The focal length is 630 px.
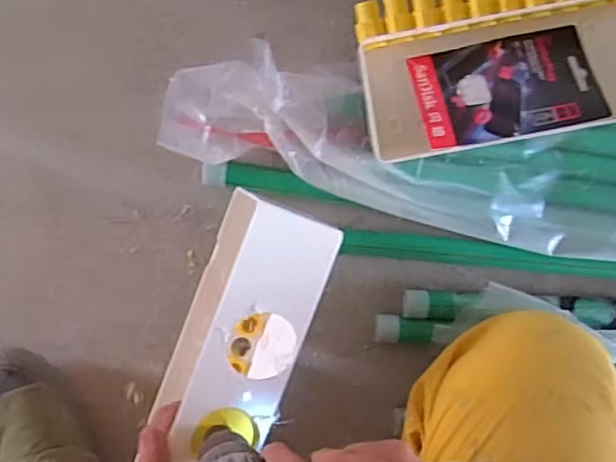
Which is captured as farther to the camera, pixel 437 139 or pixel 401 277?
pixel 401 277

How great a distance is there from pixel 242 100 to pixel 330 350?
25.7 cm

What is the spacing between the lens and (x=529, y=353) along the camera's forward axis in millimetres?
498

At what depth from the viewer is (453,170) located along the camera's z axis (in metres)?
0.592

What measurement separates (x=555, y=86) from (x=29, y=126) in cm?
47.7

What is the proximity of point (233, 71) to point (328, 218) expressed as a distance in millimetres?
160

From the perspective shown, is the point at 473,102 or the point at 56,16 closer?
the point at 473,102

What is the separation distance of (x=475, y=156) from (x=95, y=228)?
370 millimetres

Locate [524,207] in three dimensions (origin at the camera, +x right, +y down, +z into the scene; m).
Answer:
(0.202, -0.021, 0.586)

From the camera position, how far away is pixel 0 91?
600 mm

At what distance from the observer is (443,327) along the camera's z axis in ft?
1.965

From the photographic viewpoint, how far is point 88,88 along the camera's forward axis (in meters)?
0.599

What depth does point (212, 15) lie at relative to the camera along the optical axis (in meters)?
0.603

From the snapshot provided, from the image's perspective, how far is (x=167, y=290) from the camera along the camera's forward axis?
0.610 meters

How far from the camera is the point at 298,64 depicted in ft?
2.022

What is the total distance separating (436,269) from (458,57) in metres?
0.200

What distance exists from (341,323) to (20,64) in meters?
0.390

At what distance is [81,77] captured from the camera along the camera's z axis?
0.598 m

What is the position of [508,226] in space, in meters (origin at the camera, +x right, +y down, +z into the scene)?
(0.183, -0.004, 0.573)

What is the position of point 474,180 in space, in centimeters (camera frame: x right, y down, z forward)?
(15.3, -4.6, 57.9)
